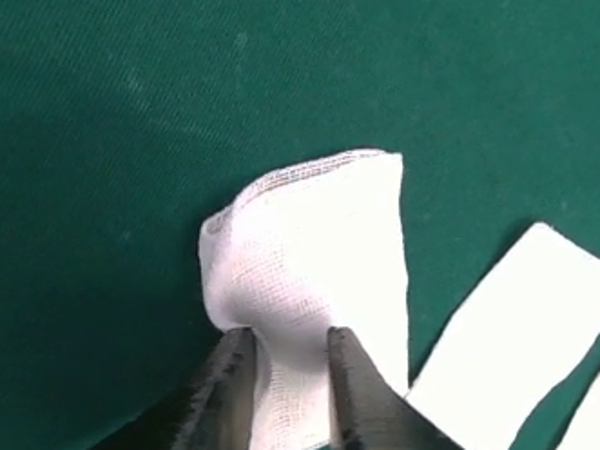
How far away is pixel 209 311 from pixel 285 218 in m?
0.02

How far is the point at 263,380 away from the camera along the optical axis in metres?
0.11

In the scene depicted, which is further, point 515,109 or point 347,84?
point 515,109

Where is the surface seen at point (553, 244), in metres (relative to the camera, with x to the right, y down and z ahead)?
(0.065, 0.005, 0.177)

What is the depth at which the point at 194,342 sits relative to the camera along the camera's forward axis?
0.14 m

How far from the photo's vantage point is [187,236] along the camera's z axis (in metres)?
0.13

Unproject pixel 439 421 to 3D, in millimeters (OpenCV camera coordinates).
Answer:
(37, 51, 184)

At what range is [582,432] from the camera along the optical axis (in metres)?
0.21

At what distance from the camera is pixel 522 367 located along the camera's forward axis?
0.625ft

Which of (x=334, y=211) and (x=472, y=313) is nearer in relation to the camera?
(x=334, y=211)

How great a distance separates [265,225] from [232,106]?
0.02 meters

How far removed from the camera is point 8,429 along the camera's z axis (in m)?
0.13

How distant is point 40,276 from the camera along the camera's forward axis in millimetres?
124

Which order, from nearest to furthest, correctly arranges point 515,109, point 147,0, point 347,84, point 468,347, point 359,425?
point 359,425
point 147,0
point 347,84
point 515,109
point 468,347

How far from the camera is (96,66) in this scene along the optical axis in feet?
0.38

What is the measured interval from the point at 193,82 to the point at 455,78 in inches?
2.23

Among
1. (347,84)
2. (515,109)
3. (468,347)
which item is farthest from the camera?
(468,347)

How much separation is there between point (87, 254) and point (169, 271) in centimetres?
1.6

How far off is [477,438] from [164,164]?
0.12m

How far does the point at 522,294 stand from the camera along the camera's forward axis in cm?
17.8

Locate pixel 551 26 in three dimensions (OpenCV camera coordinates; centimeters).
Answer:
(5.6, -4.4, 15.2)

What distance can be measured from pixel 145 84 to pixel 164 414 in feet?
0.18
